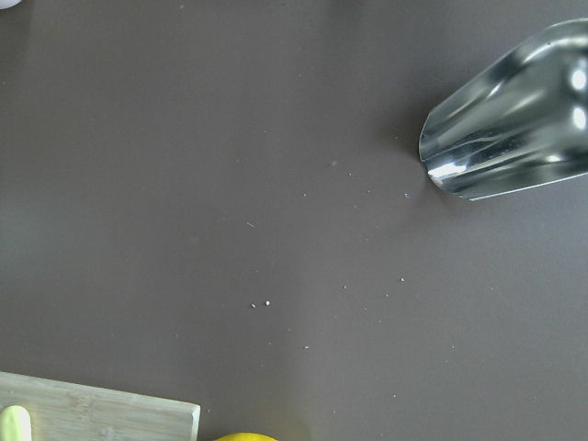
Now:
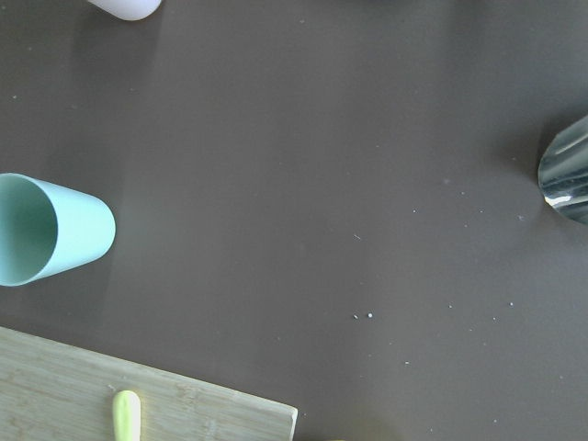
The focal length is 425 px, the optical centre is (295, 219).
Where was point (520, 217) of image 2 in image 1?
[405, 194]
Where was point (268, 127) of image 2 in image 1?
[152, 116]
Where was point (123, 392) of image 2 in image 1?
[10, 408]
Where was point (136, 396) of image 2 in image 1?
[25, 411]
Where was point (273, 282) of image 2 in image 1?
[167, 277]
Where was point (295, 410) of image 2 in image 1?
[197, 407]
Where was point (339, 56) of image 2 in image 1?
[220, 41]
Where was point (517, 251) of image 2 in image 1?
[405, 227]
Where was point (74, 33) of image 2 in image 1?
out of view
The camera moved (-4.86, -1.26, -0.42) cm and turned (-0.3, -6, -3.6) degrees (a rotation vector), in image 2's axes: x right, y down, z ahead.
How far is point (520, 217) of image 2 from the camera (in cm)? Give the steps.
Match in image 1: (405, 194)
Lens distortion: small
Corrected for the turn = (405, 194) rotated by (0.3, 6, 3.6) degrees = (455, 200)
Parallax in x = 455 - 520 = -65 px
Pixels from centre = 455 - 295 = 160 px
Depth = (focal length * move right - pixels from centre * move ahead) / parallax = (425 * (-4.86) - 160 * (-0.42)) / (-65) = (-2065.5 - (-67.2)) / (-65) = -1998.3 / (-65) = 30.7 cm
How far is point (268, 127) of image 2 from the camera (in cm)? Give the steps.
Match in image 1: (152, 116)
Lens distortion: small
Corrected for the turn = (152, 116) rotated by (0.3, 6, 3.6) degrees = (206, 109)
Parallax in x = 206 - 268 = -62 px
Pixels from centre = 206 - 295 = -89 px
Depth = (focal length * move right - pixels from centre * move ahead) / parallax = (425 * (-4.86) - (-89) * (-0.42)) / (-62) = (-2065.5 - 37.38) / (-62) = -2102.88 / (-62) = 33.9 cm
